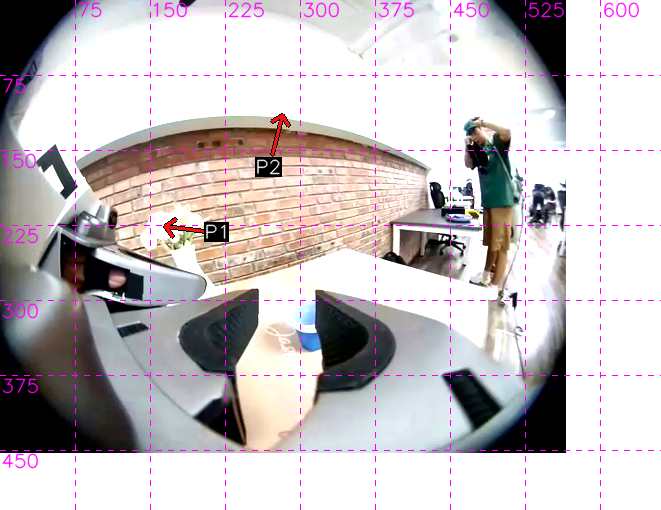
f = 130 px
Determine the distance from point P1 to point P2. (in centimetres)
The 3D distance between point P1 and point P2 comes to 64.6 cm.
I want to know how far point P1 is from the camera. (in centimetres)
Point P1 appears at a camera distance of 21.9 cm.
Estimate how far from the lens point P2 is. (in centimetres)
The distance from the camera to point P2 is 52.8 cm.
